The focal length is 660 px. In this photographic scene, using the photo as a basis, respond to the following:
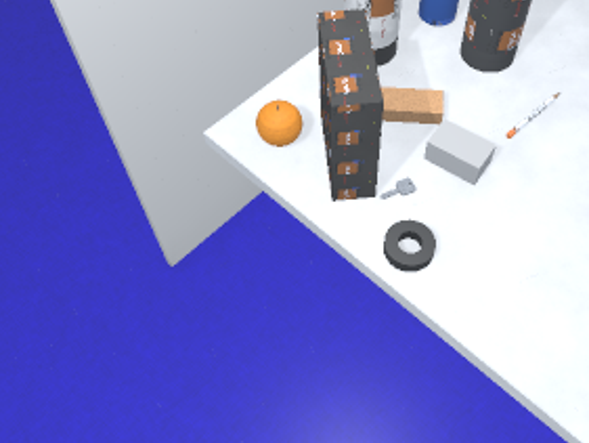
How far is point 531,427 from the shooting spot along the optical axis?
5.246ft

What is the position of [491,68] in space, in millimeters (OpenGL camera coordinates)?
(313, 243, -1015)

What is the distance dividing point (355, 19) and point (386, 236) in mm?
279

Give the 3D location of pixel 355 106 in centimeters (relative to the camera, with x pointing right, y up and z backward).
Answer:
(7.1, 13.3, -74.7)

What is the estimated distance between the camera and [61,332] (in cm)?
179.8

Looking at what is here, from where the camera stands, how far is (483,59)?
1005 mm

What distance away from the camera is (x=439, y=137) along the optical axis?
0.913 metres

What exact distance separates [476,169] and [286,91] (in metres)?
0.324

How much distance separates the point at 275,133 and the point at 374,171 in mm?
157

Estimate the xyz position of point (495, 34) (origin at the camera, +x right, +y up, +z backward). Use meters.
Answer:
(0.302, 0.280, -0.956)

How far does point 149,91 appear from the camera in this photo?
4.494 ft

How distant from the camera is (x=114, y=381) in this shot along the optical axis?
1.723 meters

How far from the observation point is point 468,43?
1.004 metres

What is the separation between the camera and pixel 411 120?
0.975 metres

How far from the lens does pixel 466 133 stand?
91.4 cm
